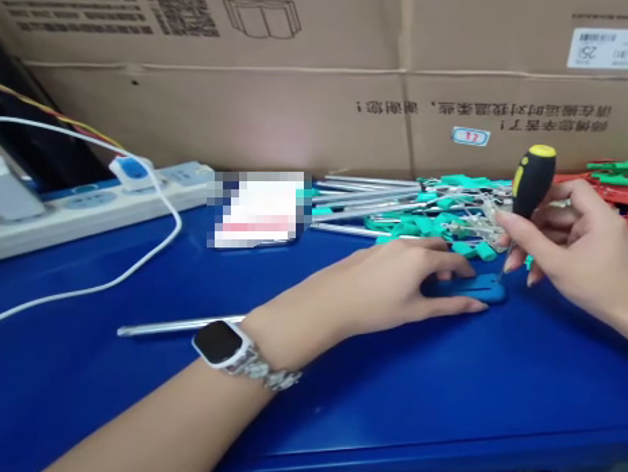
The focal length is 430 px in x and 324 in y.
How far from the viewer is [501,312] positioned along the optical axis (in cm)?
32.0

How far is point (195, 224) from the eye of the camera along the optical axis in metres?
0.507

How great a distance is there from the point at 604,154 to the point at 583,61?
157 millimetres

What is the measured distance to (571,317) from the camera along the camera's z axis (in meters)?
0.299

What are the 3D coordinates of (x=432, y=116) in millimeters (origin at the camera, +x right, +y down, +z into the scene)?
(125, -178, 470)

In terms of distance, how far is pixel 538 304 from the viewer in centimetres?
31.3

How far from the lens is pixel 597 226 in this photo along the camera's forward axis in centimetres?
23.7

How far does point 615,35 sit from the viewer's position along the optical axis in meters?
0.339

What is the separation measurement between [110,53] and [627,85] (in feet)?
1.679

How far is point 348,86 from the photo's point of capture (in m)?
0.469

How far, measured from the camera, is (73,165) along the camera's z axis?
25.66 inches

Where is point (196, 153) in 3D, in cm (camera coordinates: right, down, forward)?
(-12.1, -12.7, 58.8)

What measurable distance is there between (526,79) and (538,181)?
241mm

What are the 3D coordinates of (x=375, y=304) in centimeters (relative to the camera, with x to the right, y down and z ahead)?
(3.9, 5.8, 29.0)

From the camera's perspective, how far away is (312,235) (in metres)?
0.464
